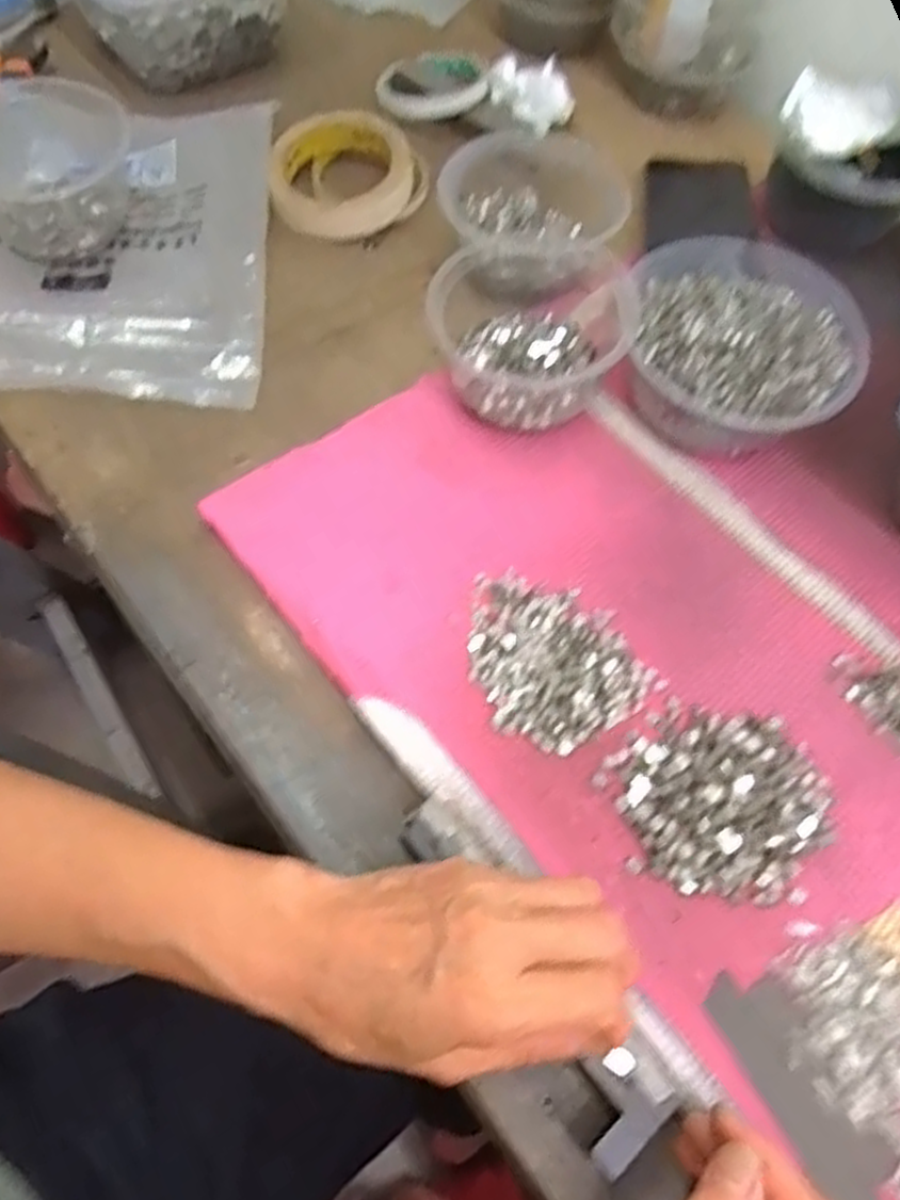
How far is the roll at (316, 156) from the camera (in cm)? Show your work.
Edge pixels: (268, 176), (415, 176)
Physical span ≈ 10.1 cm
Span in pixels = 415 − 268 = 147 px
Focal length ≈ 830 px
Depth = focal length × physical span / span in pixels = 830 × 10.1 / 147 = 57.0 cm
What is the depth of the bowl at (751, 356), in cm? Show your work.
Edge pixels: (630, 350), (871, 348)
Physical span ≈ 13.9 cm
Span in pixels = √((871 − 630)² + (350 − 348)²) = 241 px
Depth = focal length × physical span / span in pixels = 830 × 13.9 / 241 = 47.9 cm
